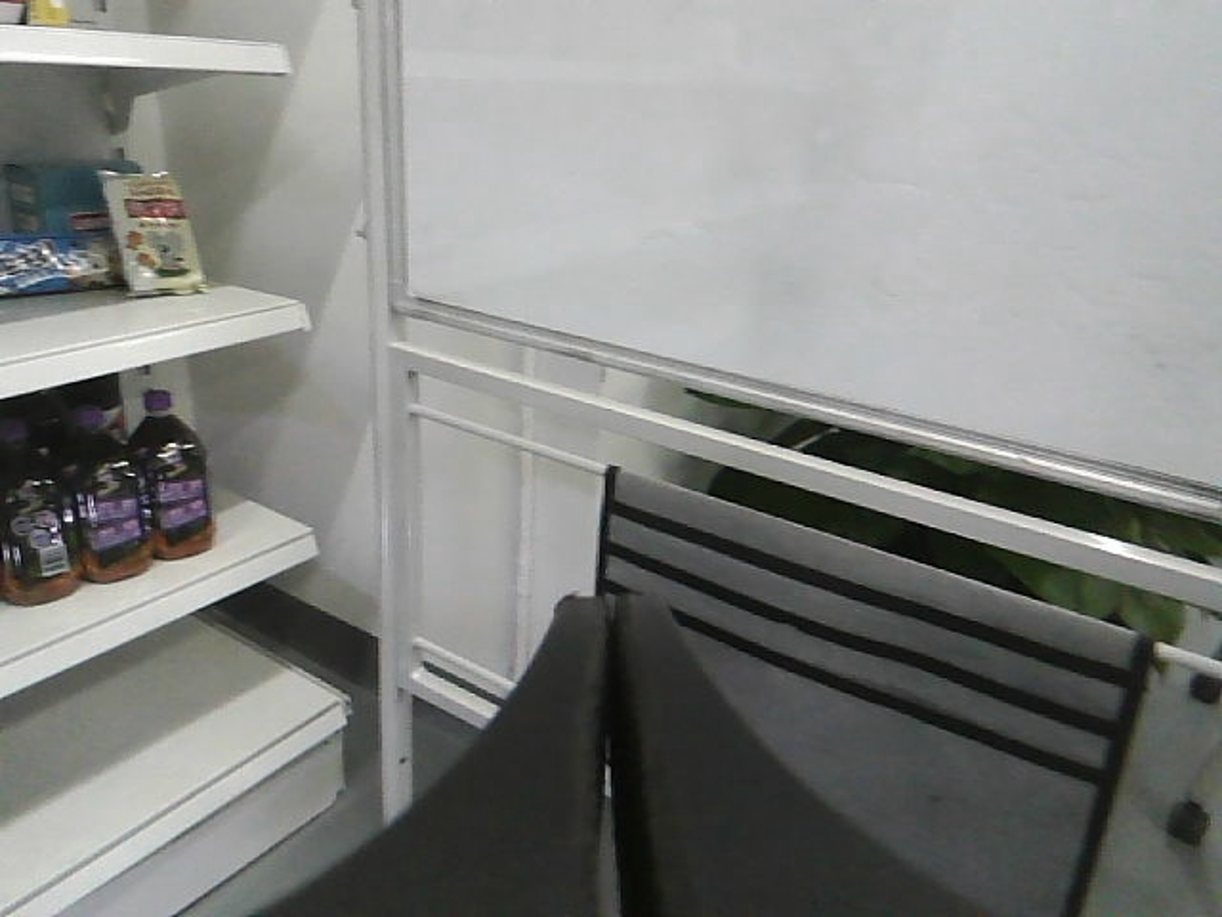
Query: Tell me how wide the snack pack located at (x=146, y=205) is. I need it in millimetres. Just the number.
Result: 85
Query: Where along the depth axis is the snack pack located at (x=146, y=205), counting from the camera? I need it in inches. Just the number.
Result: 46
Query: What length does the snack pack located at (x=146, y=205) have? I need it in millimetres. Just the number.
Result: 150
